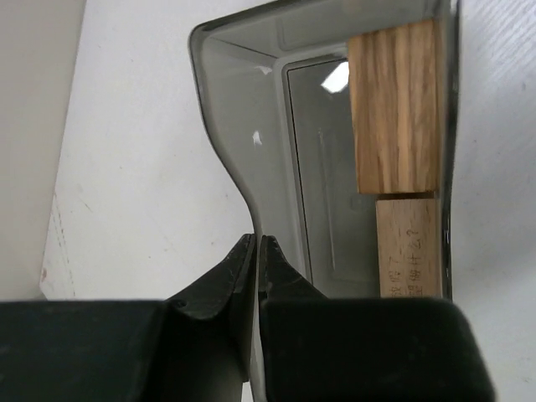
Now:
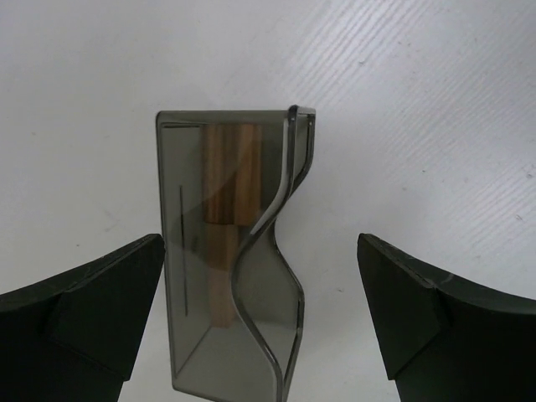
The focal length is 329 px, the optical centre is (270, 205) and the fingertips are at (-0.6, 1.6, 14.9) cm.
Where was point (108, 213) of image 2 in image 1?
[166, 238]
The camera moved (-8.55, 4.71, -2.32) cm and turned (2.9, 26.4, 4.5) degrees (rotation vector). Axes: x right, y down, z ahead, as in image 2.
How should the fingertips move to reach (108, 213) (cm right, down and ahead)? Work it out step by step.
Match in image 1: (166, 238)
Lens distortion: small
Corrected for the turn = (166, 238) rotated by (-2.9, -26.4, -4.5) degrees = (-44, 287)
Disparity in x = -44 − 108 = -152 px
Pixels from centre = -44 − 270 = -314 px
Depth = (focal length × move right − pixels from centre × move ahead) / disparity = (329 × (-8.55) − (-314) × (-2.32)) / (-152) = (-2812.95 − 728.48) / (-152) = -3541.43 / (-152) = 23.3 cm
Right of the camera = (x − centre x) × depth / focal length = (108 − 270) × 23.3 / 329 = -11.5 cm
Down from the camera = (y − centre y) × depth / focal length = (213 − 205) × 23.3 / 329 = 0.6 cm
Offset = (right, down, depth) − fingertips = (-11.5, 0.6, 23.3) − (-0.6, 1.6, 14.9) = (-10.9, -1.0, 8.4) cm
If I closed now, would that point be between the fingertips? no
